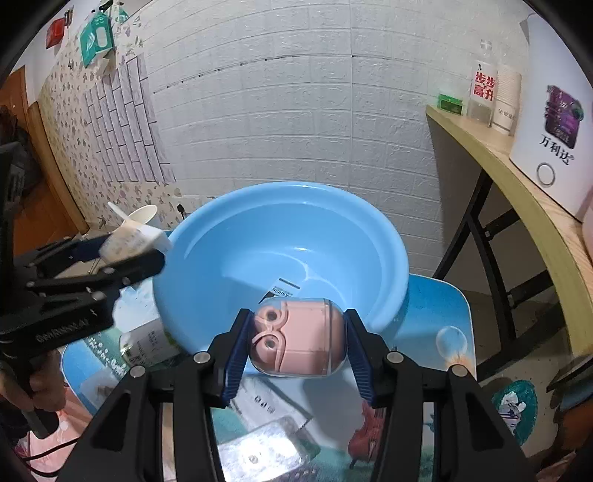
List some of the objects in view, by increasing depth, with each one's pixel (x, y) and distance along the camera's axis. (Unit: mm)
- clear plastic box: [291, 336], 95 mm
- white packet: [132, 238], 138 mm
- white packet: [257, 404], 176 mm
- white packet: [149, 344], 191 mm
- blue plastic basin: [315, 240], 315 mm
- white cup: [146, 214], 326 mm
- green small box: [453, 105], 335 mm

